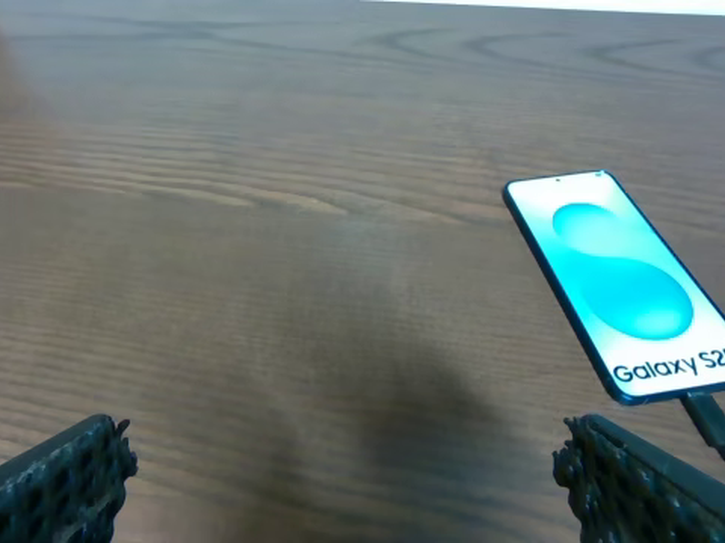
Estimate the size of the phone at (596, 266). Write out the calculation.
True size ≈ 15.6 cm
Opposite edges: (527, 180), (695, 390)
Size in the image = √((695 − 527)² + (390 − 180)²) = 269 px
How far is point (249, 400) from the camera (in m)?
0.233
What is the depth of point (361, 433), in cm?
22.1
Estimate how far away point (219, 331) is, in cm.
25.9
